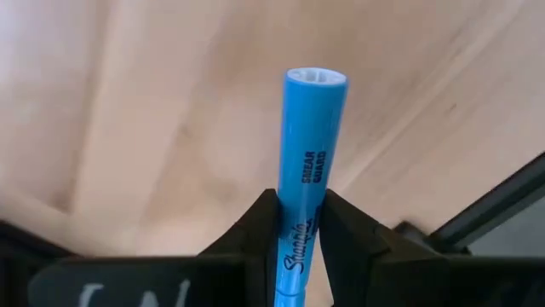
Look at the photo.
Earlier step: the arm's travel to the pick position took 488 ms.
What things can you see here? A blue marker, dark gripper fingers, a pale wooden surface and some blurry black bars.
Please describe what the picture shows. A dark gripper holds a blue marker with black lettering upright above a blurry, light wooden surface.
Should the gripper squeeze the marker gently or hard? Gently
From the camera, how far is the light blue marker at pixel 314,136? 7.9 cm
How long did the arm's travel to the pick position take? The arm's travel to the pick position took 488 ms.
